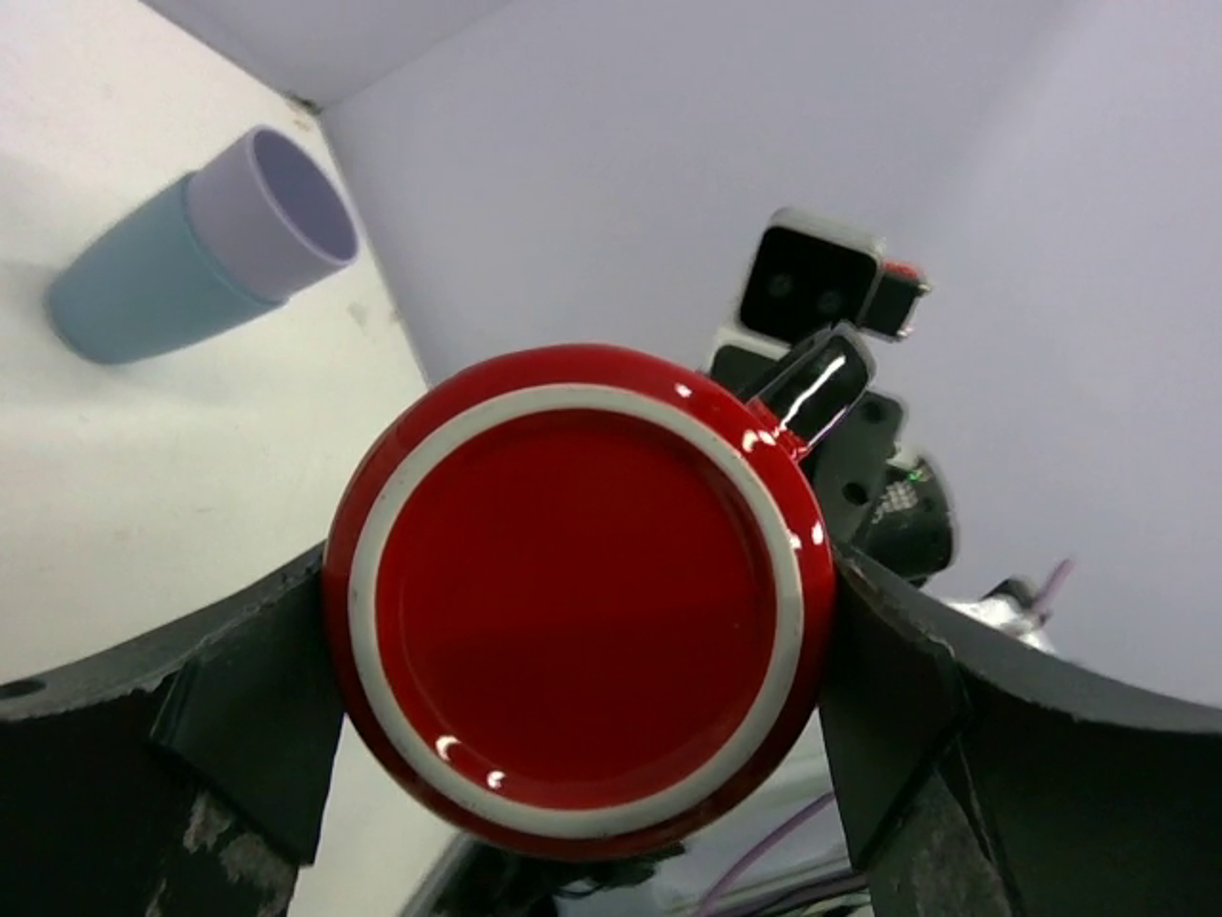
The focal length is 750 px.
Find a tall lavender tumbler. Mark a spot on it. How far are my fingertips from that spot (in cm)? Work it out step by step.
Where the fingertips would meet: pixel (581, 587), depth ≈ 14.8 cm
Tall lavender tumbler: pixel (252, 228), depth ≈ 35.7 cm
Forward = object depth - fingertip depth = 35.7 - 14.8 = 20.9 cm
Right of the fingertips ≈ -17.1 cm
Down from the fingertips ≈ -13.9 cm
Distance = √(forward² + right² + down²) = √(20.9² + (-17.1)² + (-13.9)²) = 30.4 cm
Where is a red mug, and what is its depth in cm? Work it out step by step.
Location: (579, 577)
Edges: (589, 343), (619, 857)
Apparent span = √((619 - 589)² + (857 - 343)²) = 515 px
True span ≈ 8.1 cm
Distance from the camera = focal length · true span / apparent span = 750 · 8.1 / 515 = 11.8 cm
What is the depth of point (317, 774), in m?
0.12
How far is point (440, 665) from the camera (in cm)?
11.7
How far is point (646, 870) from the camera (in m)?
0.51
